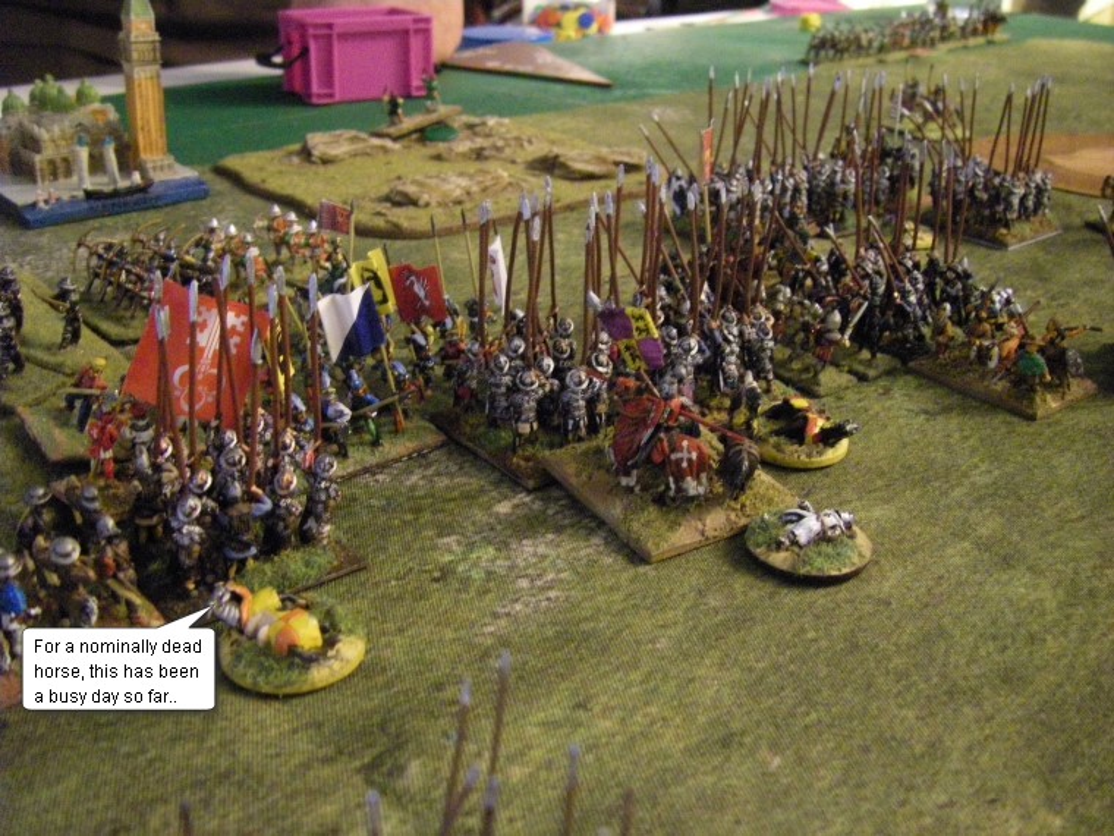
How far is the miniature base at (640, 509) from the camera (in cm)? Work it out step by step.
Edges: (542, 456), (793, 503)
Real size ≈ 5.7 cm
Size in the image = √((793 − 542)² + (503 − 456)²) = 255 px
Focal length ≈ 1220 px
Distance from the camera = focal length × real size ÷ size in the image = 1220 × 5.7 ÷ 255 = 27.3 cm
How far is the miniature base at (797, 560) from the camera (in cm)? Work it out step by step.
Edges: (743, 536), (871, 559)
Real size ≈ 2.7 cm
Size in the image = √((871 − 743)² + (559 − 536)²) = 130 px
Distance from the camera = focal length × real size ÷ size in the image = 1220 × 2.7 ÷ 130 = 25.3 cm
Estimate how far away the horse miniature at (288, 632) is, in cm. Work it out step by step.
Edges: (217, 639), (367, 640)
Real size ≈ 2.6 cm
Size in the image = √((367 − 217)² + (640 − 639)²) = 150 px
Distance from the camera = focal length × real size ÷ size in the image = 1220 × 2.6 ÷ 150 = 21.1 cm
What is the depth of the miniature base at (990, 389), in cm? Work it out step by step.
Edges: (907, 367), (1097, 392)
Real size ≈ 5.1 cm
Size in the image = √((1097 − 907)² + (392 − 367)²) = 192 px
Distance from the camera = focal length × real size ÷ size in the image = 1220 × 5.1 ÷ 192 = 32.4 cm
